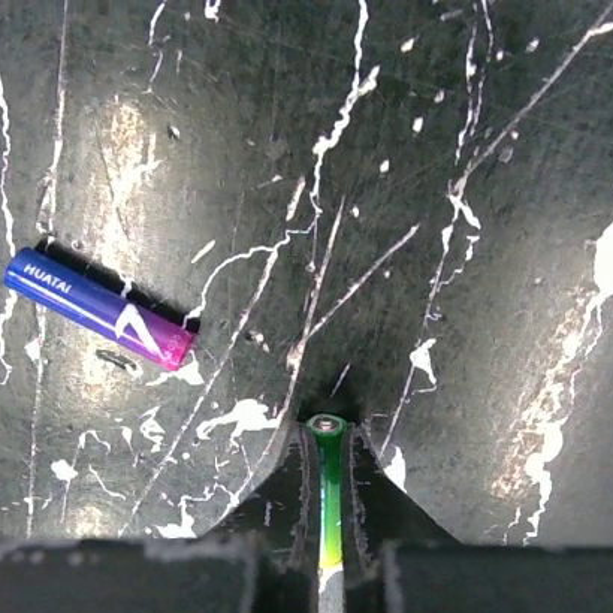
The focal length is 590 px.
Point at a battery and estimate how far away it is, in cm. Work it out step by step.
Position in the image: (57, 287)
Opposite edges: (9, 262), (184, 354)
Apparent span = sqrt((184 - 9)^2 + (354 - 262)^2) = 198 px
Physical span ≈ 4.2 cm
Depth = focal length * physical span / apparent span = 590 * 4.2 / 198 = 12.5 cm
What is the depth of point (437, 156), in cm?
12.3
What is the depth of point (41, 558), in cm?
3.4
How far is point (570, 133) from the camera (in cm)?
12.0
